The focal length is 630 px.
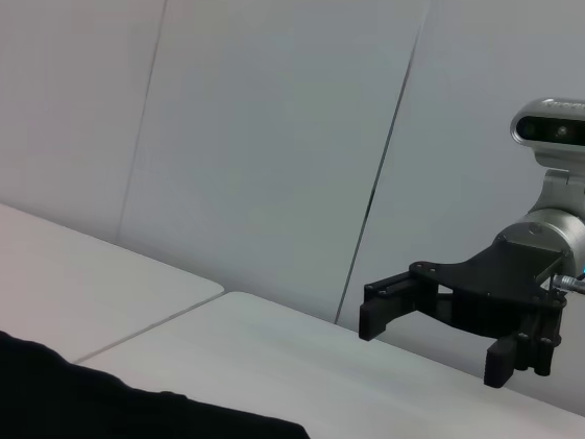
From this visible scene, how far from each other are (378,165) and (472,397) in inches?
12.87

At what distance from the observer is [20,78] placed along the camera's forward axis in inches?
40.83

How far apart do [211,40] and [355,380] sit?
1.739ft

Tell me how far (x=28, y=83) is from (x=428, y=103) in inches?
25.07

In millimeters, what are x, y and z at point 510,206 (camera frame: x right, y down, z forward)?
(285, -16, 838)

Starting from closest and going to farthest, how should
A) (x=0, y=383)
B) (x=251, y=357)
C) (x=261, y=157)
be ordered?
(x=0, y=383), (x=251, y=357), (x=261, y=157)

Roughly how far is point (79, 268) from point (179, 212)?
187 mm

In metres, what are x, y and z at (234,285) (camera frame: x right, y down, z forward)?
(-0.089, 0.101, 0.969)

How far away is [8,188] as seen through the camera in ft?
3.502

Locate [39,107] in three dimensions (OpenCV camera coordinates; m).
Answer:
(-0.410, -0.181, 1.034)

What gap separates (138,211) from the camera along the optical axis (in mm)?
1007

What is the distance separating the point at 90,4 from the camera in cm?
98.8

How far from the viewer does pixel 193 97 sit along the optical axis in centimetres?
95.8

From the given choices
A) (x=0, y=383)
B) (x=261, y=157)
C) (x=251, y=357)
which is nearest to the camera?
(x=0, y=383)

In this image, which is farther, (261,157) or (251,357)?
(261,157)

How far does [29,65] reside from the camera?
103.0cm

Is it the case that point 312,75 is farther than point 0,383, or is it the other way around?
point 312,75

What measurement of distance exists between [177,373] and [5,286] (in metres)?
0.253

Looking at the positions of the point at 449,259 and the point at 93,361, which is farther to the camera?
the point at 449,259

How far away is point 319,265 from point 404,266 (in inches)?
4.81

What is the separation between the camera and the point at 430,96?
2.800ft

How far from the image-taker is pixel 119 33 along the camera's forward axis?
98.0 centimetres

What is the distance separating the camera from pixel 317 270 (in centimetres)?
92.7
